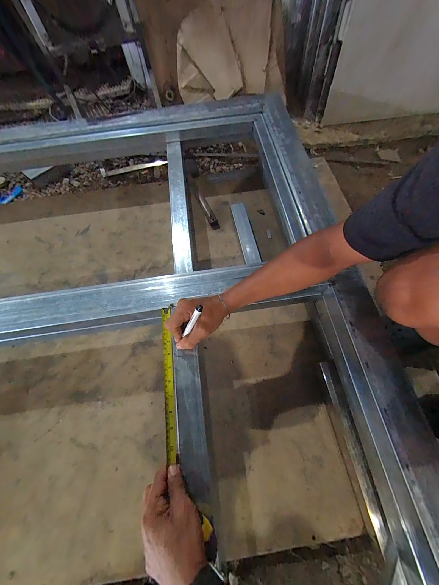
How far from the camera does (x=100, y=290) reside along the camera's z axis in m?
0.48

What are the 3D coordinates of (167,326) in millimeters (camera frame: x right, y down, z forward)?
(-87, 58, 344)

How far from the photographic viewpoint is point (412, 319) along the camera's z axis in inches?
9.84

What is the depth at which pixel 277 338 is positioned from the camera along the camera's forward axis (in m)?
0.59

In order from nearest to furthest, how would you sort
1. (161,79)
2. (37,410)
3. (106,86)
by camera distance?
(37,410) → (161,79) → (106,86)

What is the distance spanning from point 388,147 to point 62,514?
167.0 centimetres

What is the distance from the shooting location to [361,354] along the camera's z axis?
386mm

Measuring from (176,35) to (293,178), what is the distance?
0.89 metres

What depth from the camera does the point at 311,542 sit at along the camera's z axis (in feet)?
1.32

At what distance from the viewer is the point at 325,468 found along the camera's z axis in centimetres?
45.2

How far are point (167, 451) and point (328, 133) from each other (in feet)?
4.23

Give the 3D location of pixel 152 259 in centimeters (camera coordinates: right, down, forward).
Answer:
(-23.5, -11.3, 72.7)

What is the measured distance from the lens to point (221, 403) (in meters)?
0.52

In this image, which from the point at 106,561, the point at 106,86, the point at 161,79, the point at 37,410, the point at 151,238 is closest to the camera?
the point at 106,561

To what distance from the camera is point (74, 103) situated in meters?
0.85

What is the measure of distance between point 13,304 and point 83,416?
1.052 ft

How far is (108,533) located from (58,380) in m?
0.37

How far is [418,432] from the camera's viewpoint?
33.1cm

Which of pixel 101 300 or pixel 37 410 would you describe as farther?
pixel 37 410

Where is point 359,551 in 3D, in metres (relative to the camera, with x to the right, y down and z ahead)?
(0.312, 0.575, 0.430)

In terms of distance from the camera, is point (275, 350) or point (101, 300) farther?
point (275, 350)

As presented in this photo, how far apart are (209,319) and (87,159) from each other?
1.05 metres
